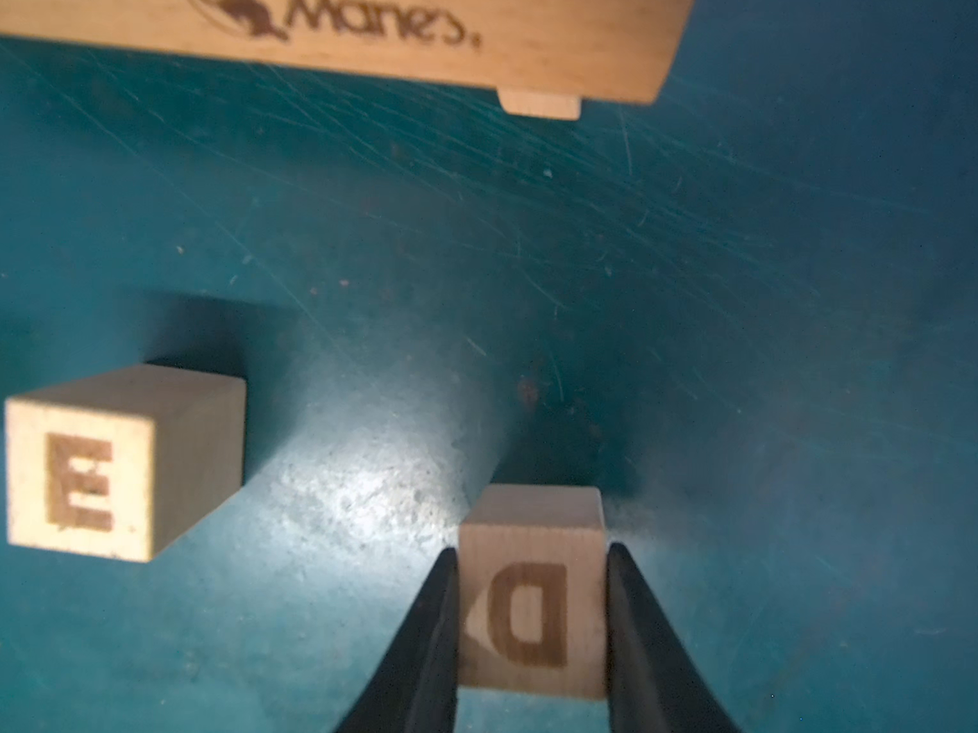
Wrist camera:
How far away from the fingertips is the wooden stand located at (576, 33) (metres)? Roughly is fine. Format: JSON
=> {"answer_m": 0.10}
